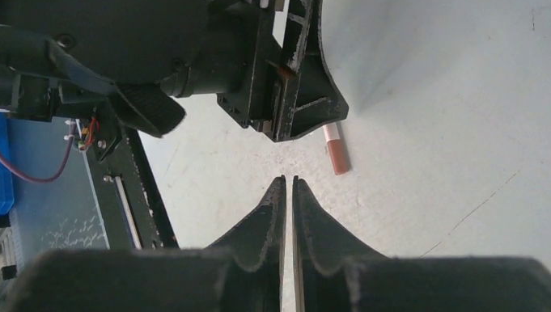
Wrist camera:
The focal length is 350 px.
Which is further off, the point at [108, 144] or the point at [235, 116]? I think the point at [108, 144].
If I'm looking through this camera, how far away is the point at [332, 232]? Around 3.4 inches.
What's the range from the camera to the point at [78, 245]? Roughly 24.1 inches.
What is the depth value of the point at [231, 96]? Roughly 9.7 inches.
Tell me the distance from the viewpoint to the point at [95, 161]. 23.2 inches or so.
How far is the point at [138, 184] from where the picture was taken? I'd say 20.1 inches.
Let me check the distance from the point at [138, 184] to the point at [235, 116]. Around 12.3 inches.
Estimate how far the point at [108, 144] lies from the point at [95, 161] in the physical scene. Approximately 2.2 inches.
